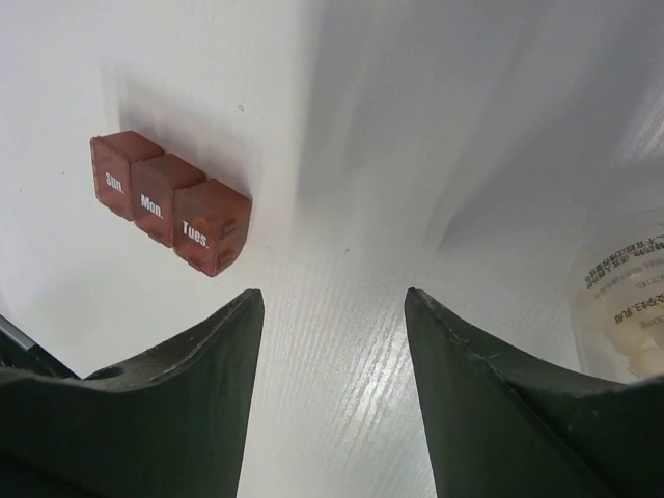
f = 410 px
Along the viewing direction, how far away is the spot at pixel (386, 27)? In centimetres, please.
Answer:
12.5
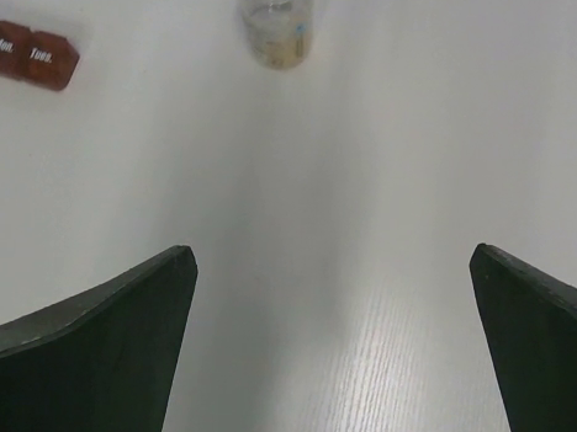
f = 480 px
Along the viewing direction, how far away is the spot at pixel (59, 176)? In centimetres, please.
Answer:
36.6
